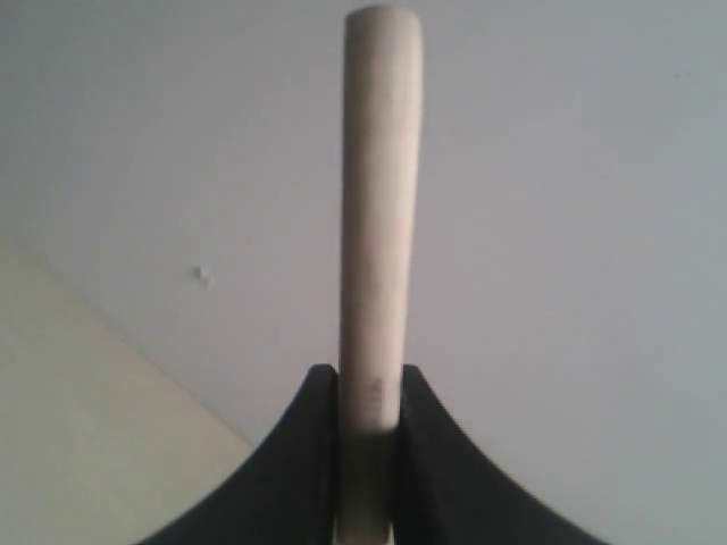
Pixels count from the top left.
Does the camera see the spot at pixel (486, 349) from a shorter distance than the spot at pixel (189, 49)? Yes.
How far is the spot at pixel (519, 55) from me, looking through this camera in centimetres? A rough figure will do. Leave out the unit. 49
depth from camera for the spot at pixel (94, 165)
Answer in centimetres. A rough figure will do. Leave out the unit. 69
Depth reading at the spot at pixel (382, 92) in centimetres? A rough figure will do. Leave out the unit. 8
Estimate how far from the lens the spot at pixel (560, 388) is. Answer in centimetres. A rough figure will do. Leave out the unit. 52
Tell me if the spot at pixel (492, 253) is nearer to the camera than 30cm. No.
